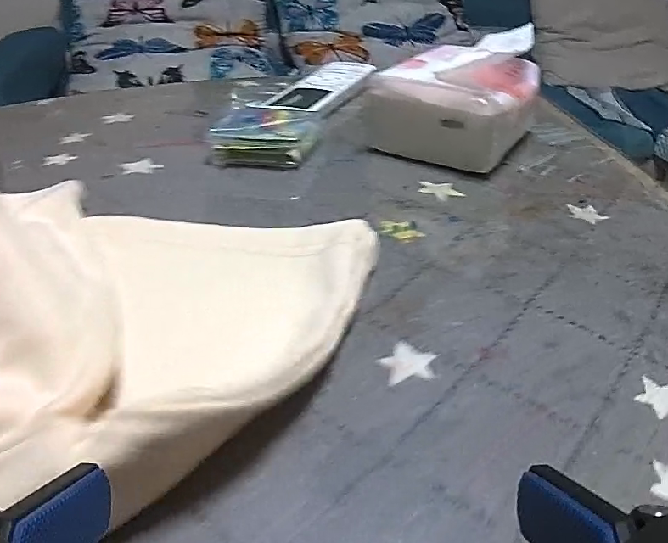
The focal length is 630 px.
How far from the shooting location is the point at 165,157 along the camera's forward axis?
0.47m

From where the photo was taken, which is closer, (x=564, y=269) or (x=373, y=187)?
(x=564, y=269)

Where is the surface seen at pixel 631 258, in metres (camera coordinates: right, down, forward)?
(0.171, -0.010, 0.334)

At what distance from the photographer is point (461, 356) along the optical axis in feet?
0.81

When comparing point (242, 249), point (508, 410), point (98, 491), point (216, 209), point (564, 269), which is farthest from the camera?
point (216, 209)

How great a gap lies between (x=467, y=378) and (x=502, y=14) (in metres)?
2.12

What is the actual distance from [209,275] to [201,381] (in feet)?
0.22

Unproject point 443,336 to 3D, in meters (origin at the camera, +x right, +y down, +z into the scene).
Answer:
(0.046, 0.027, 0.259)

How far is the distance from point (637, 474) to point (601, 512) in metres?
0.11

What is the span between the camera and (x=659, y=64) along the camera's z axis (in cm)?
193.9

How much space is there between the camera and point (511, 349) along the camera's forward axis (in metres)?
0.25

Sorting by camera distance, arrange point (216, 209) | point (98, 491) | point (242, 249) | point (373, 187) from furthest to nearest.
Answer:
1. point (373, 187)
2. point (216, 209)
3. point (242, 249)
4. point (98, 491)

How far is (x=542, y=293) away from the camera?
295 mm

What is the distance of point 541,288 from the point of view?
0.982 ft

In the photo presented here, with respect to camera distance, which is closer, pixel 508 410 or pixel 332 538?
pixel 332 538

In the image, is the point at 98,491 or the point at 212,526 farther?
the point at 212,526

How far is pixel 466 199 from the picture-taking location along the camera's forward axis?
399mm

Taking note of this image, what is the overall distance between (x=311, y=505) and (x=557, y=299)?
0.557 feet

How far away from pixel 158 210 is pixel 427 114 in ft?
0.60

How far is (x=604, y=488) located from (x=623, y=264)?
6.95 inches

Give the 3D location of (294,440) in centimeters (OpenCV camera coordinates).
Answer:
(-1.3, 5.6, 20.3)

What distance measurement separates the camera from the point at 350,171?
43.5cm

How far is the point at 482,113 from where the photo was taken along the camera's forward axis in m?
0.39
